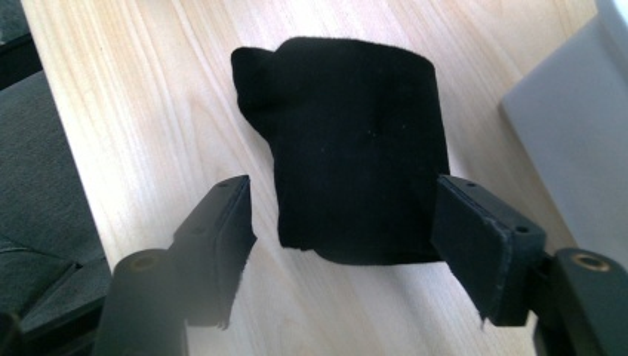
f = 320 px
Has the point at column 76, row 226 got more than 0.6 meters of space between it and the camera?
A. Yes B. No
B
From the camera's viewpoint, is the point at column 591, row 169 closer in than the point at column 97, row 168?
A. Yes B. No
A
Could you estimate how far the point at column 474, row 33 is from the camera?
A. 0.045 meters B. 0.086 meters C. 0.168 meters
C
